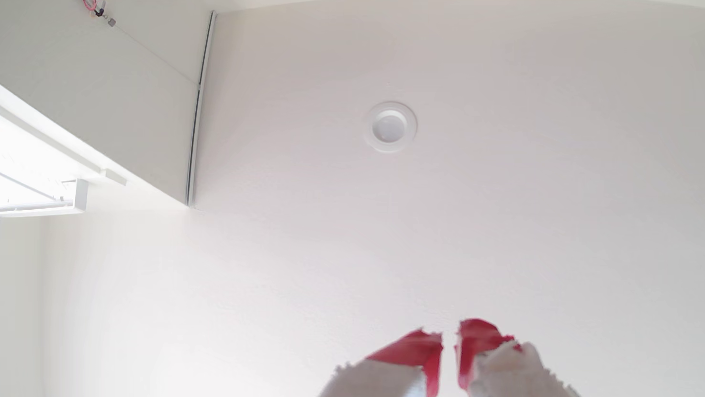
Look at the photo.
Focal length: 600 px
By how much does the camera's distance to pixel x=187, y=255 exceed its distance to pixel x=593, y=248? 0.18 meters
